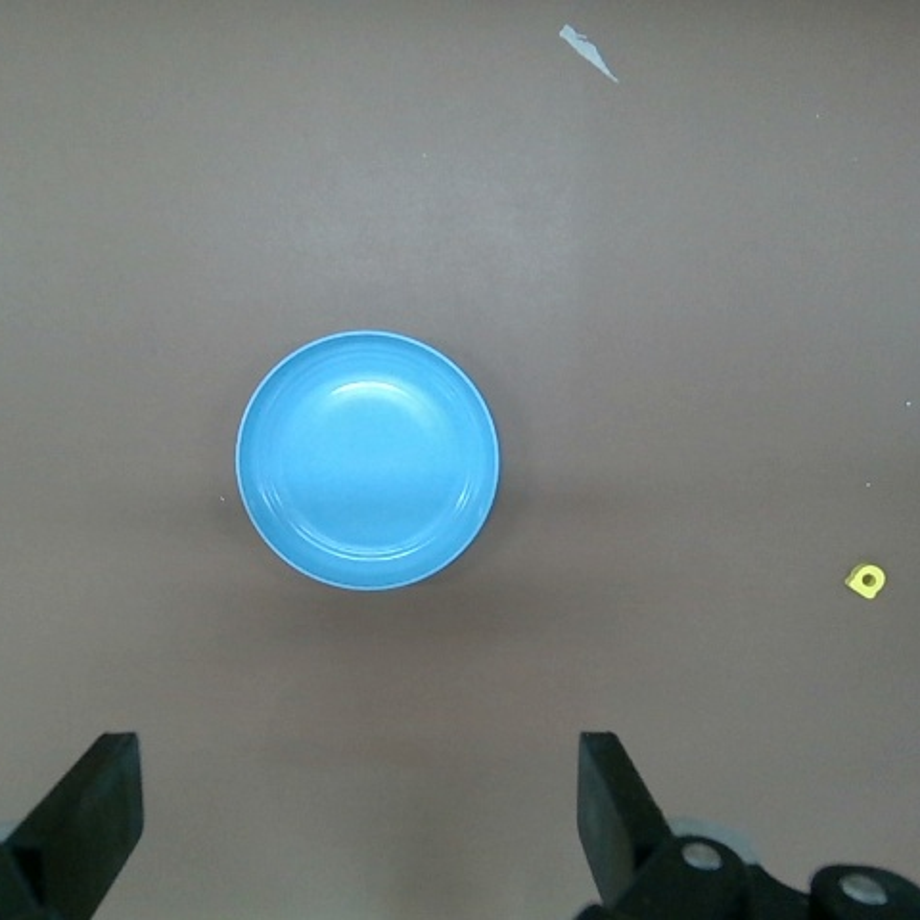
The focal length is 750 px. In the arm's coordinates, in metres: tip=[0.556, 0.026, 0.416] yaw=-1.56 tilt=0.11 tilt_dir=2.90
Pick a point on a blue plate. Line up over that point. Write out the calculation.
Blue plate: at (367, 445)
Spot straight below the gripper: (410, 442)
Error right in the picture ≈ -0.033 m
Error up in the picture ≈ -0.002 m
Picture right, in the arm's axes = (cos(yaw), sin(yaw)) = (cos(-1.56), sin(-1.56)) = (0.011, -1.000)
Picture up, in the arm's axes = (-sin(yaw), cos(yaw)) = (1.000, 0.011)
Move = error right × picture right + error up × picture up = -0.033 × (0.011, -1.000) + (-0.002) × (1.000, 0.011) = (-0.002, 0.033) m
Target = tip + move = (0.556, 0.026) + (-0.002, 0.033) = (0.554, 0.059) m
Length of the move = √((-0.002)² + 0.033²) = 0.033 m
Already lined up (within 0.02 m)? 0.033 ≥ 0.02, so no
